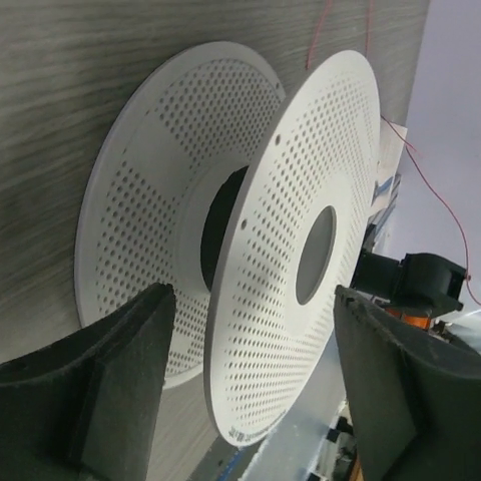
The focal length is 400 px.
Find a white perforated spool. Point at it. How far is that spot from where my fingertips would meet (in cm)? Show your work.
Where the fingertips would meet: at (252, 290), depth ≈ 14.9 cm
White perforated spool: at (315, 164), depth ≈ 16.1 cm
Forward = object depth - fingertip depth = 16.1 - 14.9 = 1.2 cm
Right of the fingertips ≈ 2.5 cm
Down from the fingertips ≈ -5.0 cm
Distance = sqrt(forward^2 + right^2 + down^2) = sqrt(1.2^2 + 2.5^2 + (-5.0)^2) = 5.7 cm
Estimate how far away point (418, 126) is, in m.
0.757
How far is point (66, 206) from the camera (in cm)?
14.0
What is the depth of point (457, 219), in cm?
81.4
